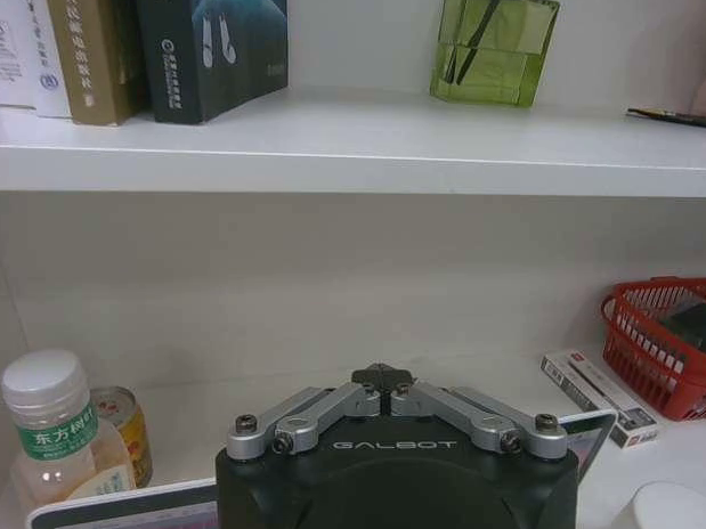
pixel (529, 83) or pixel (89, 59) farther away	pixel (529, 83)
pixel (664, 53) depth (from camera) (millimeters)	479
camera depth of pixel (48, 224) (millimeters)	411
camera range to pixel (191, 152) (millimeters)	200
larger camera distance pixel (168, 241) or pixel (254, 334)	pixel (254, 334)
line length pixel (168, 241) to pixel (664, 53) (millimeters)	556
